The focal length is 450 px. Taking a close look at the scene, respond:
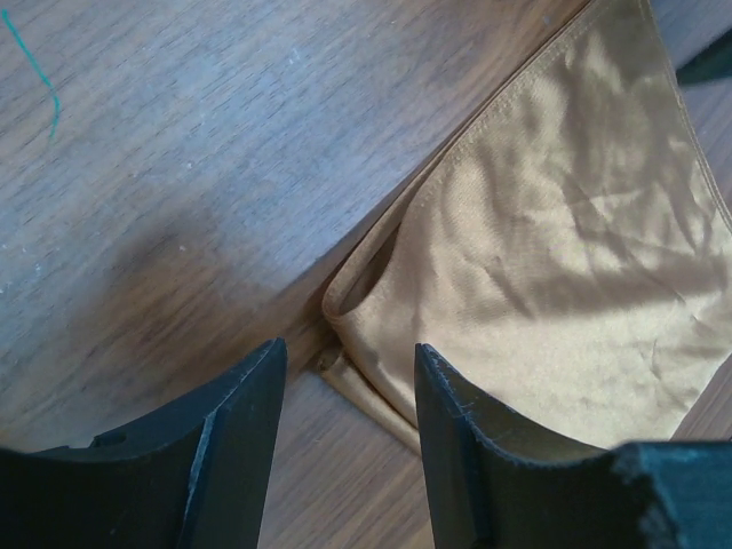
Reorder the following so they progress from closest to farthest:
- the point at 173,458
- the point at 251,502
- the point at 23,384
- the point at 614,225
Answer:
1. the point at 173,458
2. the point at 251,502
3. the point at 23,384
4. the point at 614,225

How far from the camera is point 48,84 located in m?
0.13

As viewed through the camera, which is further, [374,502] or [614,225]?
[614,225]

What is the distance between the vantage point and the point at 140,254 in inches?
5.77

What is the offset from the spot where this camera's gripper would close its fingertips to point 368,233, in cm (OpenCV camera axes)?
(0.6, -4.2, 3.4)

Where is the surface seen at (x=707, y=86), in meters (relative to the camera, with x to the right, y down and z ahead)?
(0.203, -0.117, 0.269)

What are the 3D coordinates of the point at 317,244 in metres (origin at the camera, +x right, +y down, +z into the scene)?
(-0.022, -0.013, 0.173)

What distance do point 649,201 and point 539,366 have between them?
0.392ft

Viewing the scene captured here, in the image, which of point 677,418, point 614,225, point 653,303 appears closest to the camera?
point 614,225

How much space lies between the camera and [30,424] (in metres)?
0.14

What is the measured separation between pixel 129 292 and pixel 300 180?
0.231 ft

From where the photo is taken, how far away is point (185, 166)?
14.9 centimetres

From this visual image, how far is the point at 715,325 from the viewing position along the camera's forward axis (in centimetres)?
31.1

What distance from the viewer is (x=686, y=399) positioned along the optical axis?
299 mm

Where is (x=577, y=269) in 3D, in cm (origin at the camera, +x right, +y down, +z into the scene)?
(11.0, -0.5, 24.1)

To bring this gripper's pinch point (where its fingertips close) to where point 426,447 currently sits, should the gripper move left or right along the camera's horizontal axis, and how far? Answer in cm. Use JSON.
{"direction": "right", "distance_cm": 2.2}

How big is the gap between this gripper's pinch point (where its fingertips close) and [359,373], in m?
0.05

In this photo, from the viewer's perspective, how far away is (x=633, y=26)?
0.23 metres

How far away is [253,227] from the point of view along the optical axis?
162 mm

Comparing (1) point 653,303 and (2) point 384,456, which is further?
(1) point 653,303

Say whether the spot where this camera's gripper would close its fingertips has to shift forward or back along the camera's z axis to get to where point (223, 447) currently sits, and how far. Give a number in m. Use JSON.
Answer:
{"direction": "back", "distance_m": 0.063}

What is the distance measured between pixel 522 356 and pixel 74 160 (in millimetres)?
210

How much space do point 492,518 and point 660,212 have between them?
0.883 feet

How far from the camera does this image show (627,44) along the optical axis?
23.2 cm

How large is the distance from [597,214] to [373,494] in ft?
0.61

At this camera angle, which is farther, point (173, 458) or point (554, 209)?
point (554, 209)

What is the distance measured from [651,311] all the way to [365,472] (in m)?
0.20
